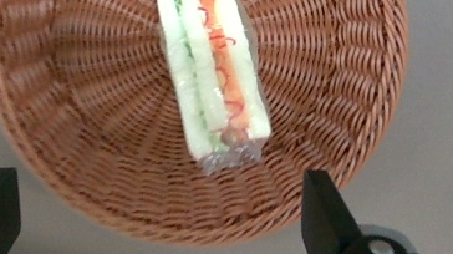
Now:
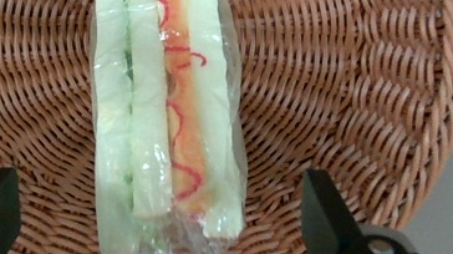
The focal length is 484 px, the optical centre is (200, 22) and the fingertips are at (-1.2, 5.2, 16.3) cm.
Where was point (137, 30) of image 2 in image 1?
[190, 29]
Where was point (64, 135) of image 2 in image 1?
[139, 115]
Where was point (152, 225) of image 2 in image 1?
[219, 135]
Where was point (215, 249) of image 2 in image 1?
[257, 145]
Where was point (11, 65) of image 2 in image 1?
[98, 70]
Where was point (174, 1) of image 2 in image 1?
[211, 9]
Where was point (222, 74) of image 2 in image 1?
[246, 47]
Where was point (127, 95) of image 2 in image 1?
[191, 66]
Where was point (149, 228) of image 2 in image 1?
[218, 136]
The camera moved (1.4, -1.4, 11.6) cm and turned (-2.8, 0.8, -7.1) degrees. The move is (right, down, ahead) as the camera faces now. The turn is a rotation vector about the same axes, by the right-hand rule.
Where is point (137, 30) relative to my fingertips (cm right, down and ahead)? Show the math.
Match in image 1: (190, 29)
Lens distortion: small
With the camera's turn undone = (190, 29) rotated by (2.8, -0.8, 7.1) degrees = (184, 4)
Parallax in x = 184 - 137 = 47 px
Pixels from centre = 184 - 200 = -16 px
Depth = (focal length * move right - pixels from centre * move ahead) / parallax = (484 * 1.4 - (-16) * 11.6) / 47 = (677.6 - (-185.6)) / 47 = 863.2 / 47 = 18.4 cm
Right of the camera = (x - centre x) * depth / focal length = (137 - 200) * 18.4 / 484 = -2.4 cm
Down from the camera = (y - centre y) * depth / focal length = (30 - 22) * 18.4 / 484 = 0.3 cm
Offset = (right, down, depth) - fingertips = (-2.4, 0.3, 18.4) - (-1.2, 5.2, 16.3) = (-1.2, -4.9, 2.1) cm
Would the fingertips close on that exact spot? no
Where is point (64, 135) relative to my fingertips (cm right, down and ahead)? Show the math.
Match in image 1: (139, 115)
Lens distortion: small
With the camera's turn undone = (139, 115) rotated by (2.8, -0.8, 7.1) degrees = (123, 82)
Parallax in x = 123 - 64 = 59 px
Pixels from centre = 123 - 200 = -77 px
Depth = (focal length * move right - pixels from centre * move ahead) / parallax = (484 * 1.4 - (-77) * 11.6) / 59 = (677.6 - (-893.2)) / 59 = 1570.8 / 59 = 26.6 cm
Right of the camera = (x - centre x) * depth / focal length = (64 - 200) * 26.6 / 484 = -7.5 cm
Down from the camera = (y - centre y) * depth / focal length = (135 - 22) * 26.6 / 484 = 6.2 cm
Offset = (right, down, depth) - fingertips = (-7.5, 6.2, 26.6) - (-1.2, 5.2, 16.3) = (-6.3, 1.0, 10.3) cm
Would the fingertips close on that exact spot? no
